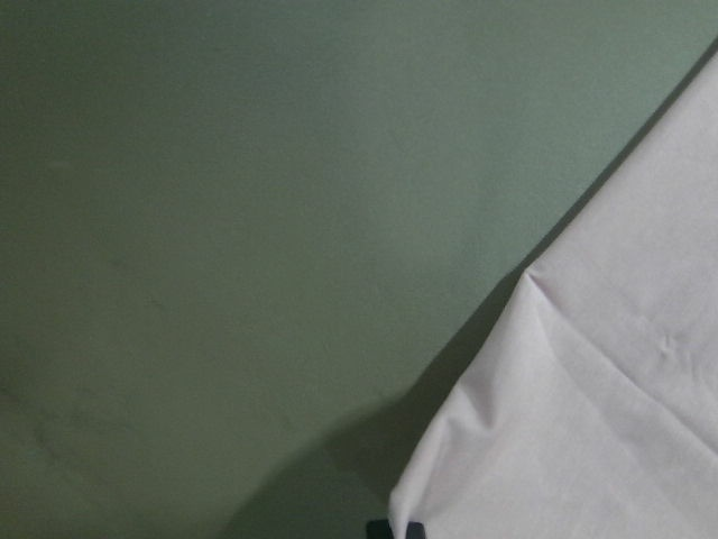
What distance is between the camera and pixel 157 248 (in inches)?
7.64

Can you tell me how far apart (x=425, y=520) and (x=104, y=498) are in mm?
115

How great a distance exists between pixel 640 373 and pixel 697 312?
0.111 feet

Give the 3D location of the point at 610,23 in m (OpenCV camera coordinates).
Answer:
(0.101, -0.100, 0.208)

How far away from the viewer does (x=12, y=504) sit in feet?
0.610

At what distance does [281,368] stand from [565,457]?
4.37 inches

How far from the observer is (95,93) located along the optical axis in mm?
196

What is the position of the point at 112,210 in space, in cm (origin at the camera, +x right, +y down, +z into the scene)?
(-9.2, -2.3, 19.4)

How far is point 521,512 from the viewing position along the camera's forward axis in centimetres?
18.9

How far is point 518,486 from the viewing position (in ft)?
0.623

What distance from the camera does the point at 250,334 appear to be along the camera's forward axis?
19.4 centimetres

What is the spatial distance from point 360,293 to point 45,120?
0.135 meters

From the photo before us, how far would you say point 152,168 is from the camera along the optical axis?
196 millimetres

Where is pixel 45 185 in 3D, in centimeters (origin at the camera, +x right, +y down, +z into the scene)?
(-11.7, -3.2, 19.3)

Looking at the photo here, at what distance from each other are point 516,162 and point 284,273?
0.326ft

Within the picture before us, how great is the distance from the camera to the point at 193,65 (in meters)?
0.199

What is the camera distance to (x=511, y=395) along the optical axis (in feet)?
0.631

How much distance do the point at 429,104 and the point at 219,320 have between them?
115 mm
